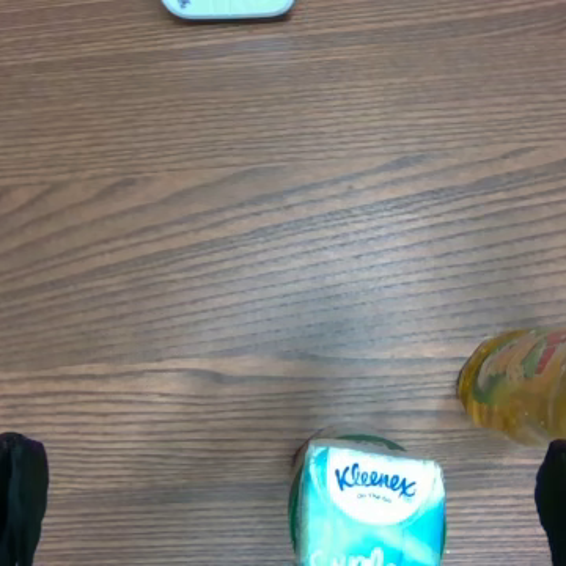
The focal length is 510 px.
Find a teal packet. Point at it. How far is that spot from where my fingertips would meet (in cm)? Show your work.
Where the fingertips would meet: at (279, 465), depth ≈ 9.5 cm
Teal packet: at (368, 489), depth ≈ 18.6 cm
Forward = object depth - fingertip depth = 18.6 - 9.5 = 9.1 cm
Right of the fingertips ≈ 3.2 cm
Down from the fingertips ≈ 4.1 cm
Straight-line distance = √(forward² + right² + down²) = √(9.1² + 3.2² + 4.1²) = 10.5 cm
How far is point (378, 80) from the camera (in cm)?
33.7
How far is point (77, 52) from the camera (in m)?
0.35
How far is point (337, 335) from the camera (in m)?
0.31
